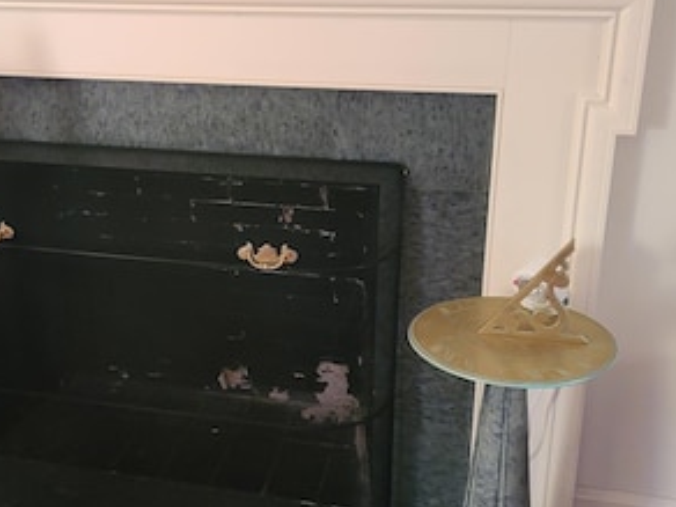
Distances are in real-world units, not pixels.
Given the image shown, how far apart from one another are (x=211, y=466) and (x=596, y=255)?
822mm

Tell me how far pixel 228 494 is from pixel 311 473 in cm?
17

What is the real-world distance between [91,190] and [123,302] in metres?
0.22

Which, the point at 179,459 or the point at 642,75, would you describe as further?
the point at 179,459

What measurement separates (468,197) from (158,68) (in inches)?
22.1

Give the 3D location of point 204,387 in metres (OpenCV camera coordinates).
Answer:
(-0.25, 0.25, 2.08)

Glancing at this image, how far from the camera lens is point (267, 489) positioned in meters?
2.12

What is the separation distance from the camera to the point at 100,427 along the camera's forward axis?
215 cm

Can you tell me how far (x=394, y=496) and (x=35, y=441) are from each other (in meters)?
0.71

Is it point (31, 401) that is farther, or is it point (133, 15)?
point (31, 401)

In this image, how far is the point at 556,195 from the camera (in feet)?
6.00

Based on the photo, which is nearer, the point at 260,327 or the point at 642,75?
the point at 642,75

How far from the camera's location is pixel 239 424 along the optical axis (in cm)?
209

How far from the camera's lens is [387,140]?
1881mm

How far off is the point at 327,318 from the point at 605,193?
517mm

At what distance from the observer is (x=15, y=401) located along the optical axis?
2.14 m

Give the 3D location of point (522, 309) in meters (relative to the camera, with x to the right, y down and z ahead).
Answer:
(0.27, 0.08, 1.72)

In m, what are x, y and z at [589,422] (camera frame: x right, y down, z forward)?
(0.43, 0.29, 2.02)

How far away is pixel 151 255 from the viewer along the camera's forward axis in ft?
6.44

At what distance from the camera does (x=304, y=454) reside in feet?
6.96

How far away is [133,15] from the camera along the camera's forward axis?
1.81 meters
